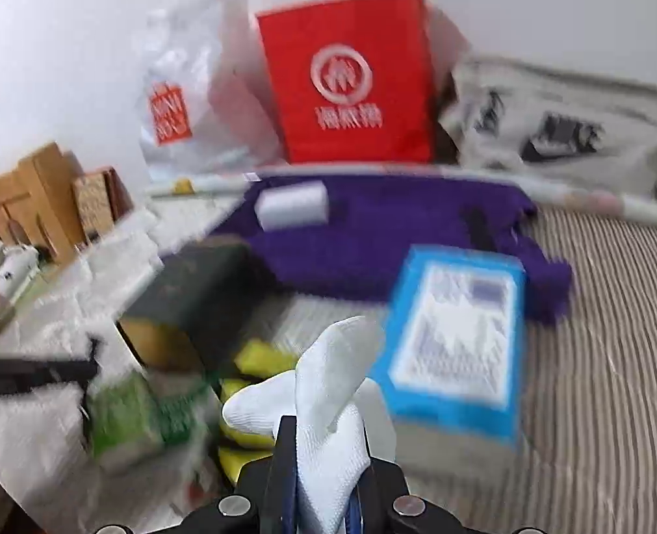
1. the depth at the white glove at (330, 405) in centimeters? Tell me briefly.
10.3 centimeters or so.
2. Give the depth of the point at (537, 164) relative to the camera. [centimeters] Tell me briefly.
I'd say 46.1 centimeters.
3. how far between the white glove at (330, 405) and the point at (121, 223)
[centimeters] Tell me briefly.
Close to 65.6 centimeters.
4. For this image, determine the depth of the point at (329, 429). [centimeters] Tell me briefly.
Roughly 9.9 centimeters from the viewpoint.
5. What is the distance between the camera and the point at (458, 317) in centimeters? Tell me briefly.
Its depth is about 24.0 centimeters.
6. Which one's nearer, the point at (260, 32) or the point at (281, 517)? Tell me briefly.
The point at (281, 517) is nearer the lens.
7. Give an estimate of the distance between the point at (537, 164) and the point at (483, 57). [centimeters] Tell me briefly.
Estimated: 16.6 centimeters.
